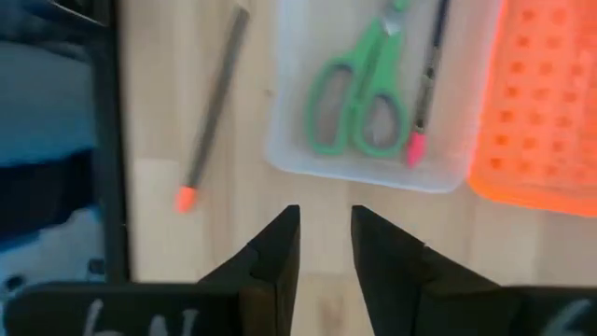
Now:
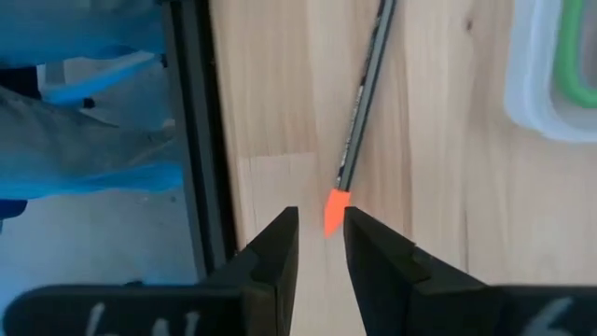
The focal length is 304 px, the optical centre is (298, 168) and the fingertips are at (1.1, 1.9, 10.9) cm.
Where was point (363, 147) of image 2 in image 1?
[204, 160]
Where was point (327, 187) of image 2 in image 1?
[178, 184]
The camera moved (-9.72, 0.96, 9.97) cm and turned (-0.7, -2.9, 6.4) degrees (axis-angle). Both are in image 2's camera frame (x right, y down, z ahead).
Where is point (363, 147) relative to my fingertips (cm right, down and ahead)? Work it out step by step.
Same point in image 1: (204, 160)
Lens distortion: small
Without the rotation = (204, 160) rotated by (0.7, 2.9, -6.4) degrees = (220, 166)
Disparity in x = 220 - 363 = -143 px
Pixels from centre = 220 - 298 = -78 px
Depth = (focal length * move right - pixels from centre * move ahead) / disparity = (304 * (-9.72) - (-78) * 9.97) / (-143) = (-2954.88 - (-777.66)) / (-143) = -2177.22 / (-143) = 15.2 cm
Right of the camera = (x - centre x) * depth / focal length = (363 - 298) * 15.2 / 304 = 3.2 cm
Down from the camera = (y - centre y) * depth / focal length = (147 - 168) * 15.2 / 304 = -1.1 cm
From the fingertips = (right, down, depth) - fingertips = (3.2, -1.1, 15.2) - (1.1, 1.9, 10.9) = (2.1, -3.0, 4.3) cm
Would closing now pinch that exact spot? no
